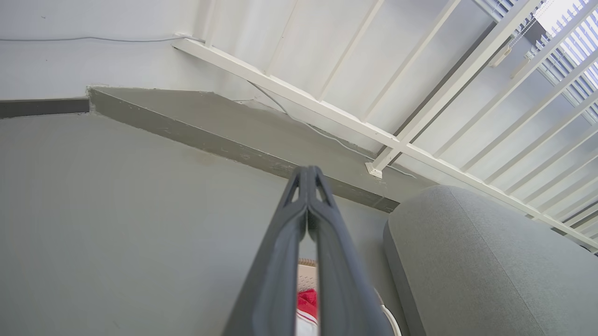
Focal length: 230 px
[INFO] pixel <265, 174> minus pixel <503, 292> depth: 14.5in
[INFO] pixel <438, 136> minus pixel <218, 319> depth: 25.5in
[INFO] pixel <453, 181> minus pixel <237, 23> depth: 17.9in
[INFO] measured depth of pixel <143, 233>: 18.5in
